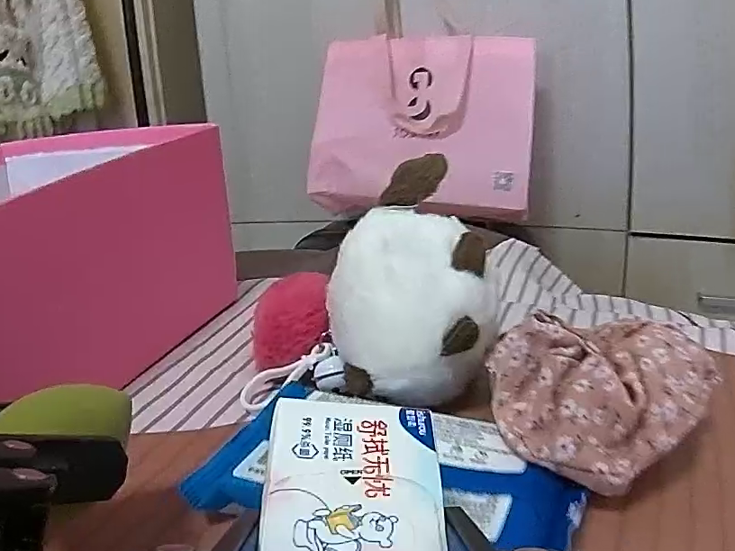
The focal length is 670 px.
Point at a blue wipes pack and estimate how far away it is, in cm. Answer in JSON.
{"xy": [521, 503], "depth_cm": 19.9}
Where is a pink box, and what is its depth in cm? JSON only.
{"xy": [2, 272], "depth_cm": 23.4}
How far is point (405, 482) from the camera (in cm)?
13.8
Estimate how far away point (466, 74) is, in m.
0.844
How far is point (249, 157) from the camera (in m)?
1.093
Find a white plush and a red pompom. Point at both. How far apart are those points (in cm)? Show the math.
White plush: pixel (396, 293), depth ≈ 25.3 cm
Red pompom: pixel (292, 317), depth ≈ 30.1 cm
Difference across the image ≈ 4.4 cm
Depth difference = 30.1 - 25.3 = 4.8 cm
Distance = √(difference across the image² + depth difference²) = √(4.4² + 4.8²) = 6.5 cm
